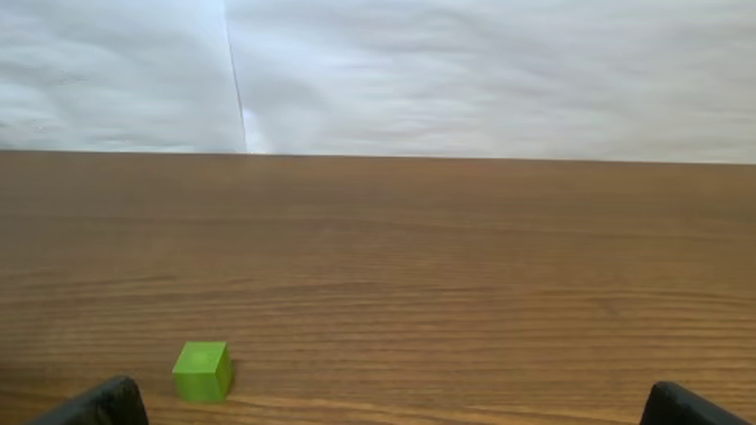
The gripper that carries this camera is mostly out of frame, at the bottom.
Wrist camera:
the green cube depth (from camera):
30.7 centimeters
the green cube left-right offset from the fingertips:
left by 11.6 centimeters
